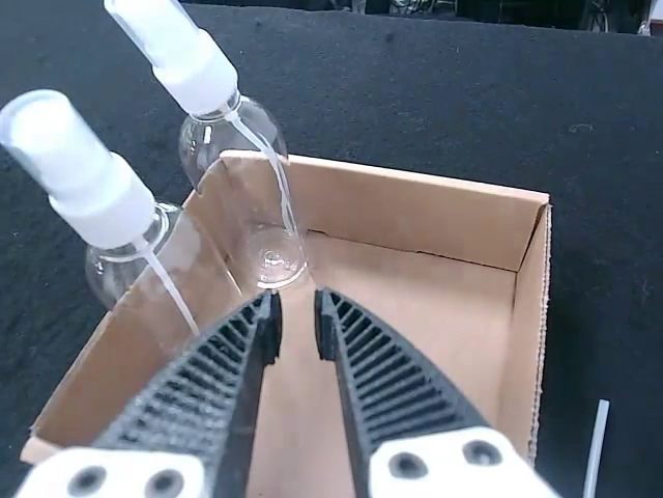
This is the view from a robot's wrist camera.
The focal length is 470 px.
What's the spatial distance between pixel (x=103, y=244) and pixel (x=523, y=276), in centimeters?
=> 16.6
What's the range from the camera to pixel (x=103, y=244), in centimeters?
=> 14.2
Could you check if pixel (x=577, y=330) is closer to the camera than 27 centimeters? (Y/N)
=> Y
